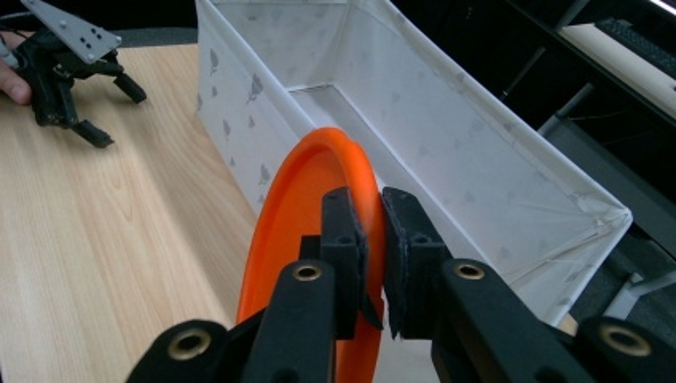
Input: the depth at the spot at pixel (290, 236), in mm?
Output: It's about 210 millimetres away.
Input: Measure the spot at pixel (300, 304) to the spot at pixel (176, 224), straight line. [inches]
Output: Approximately 15 inches.
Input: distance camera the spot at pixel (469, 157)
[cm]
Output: I'd say 49 centimetres.
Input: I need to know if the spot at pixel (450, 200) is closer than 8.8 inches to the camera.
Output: Nope.
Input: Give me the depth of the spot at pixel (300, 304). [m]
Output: Its depth is about 0.06 metres.
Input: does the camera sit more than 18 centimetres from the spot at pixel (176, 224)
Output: Yep.
